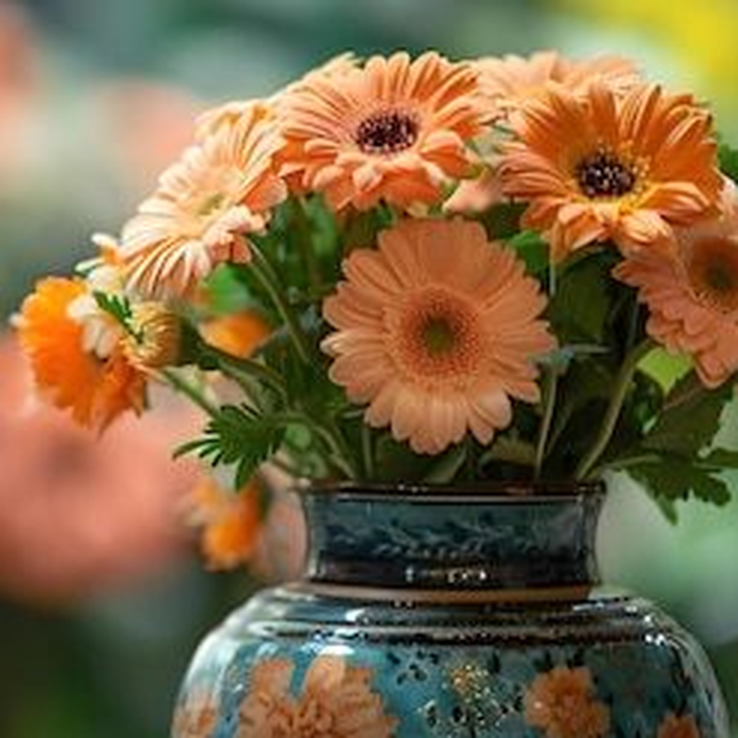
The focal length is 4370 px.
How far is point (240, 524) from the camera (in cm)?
144.9
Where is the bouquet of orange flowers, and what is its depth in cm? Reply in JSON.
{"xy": [446, 288], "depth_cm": 132.1}
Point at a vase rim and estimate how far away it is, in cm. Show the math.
Position in the image: (458, 491)
Endpoints: (297, 488), (602, 491)
Apparent size = √((602 - 297)² + (491 - 488)²) = 305 px
Actual size ≈ 9.4 cm
Depth = focal length · actual size / apparent size = 4370 · 9.4 / 305 = 134.7 cm
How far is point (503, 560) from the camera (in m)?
1.356
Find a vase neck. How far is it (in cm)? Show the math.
Position in the image: (455, 539)
Endpoints: (306, 536), (596, 545)
Apparent size = √((596 - 306)² + (545 - 536)²) = 290 px
Actual size ≈ 9.0 cm
Depth = focal length · actual size / apparent size = 4370 · 9.0 / 290 = 135.6 cm
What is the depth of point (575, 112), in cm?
133.6
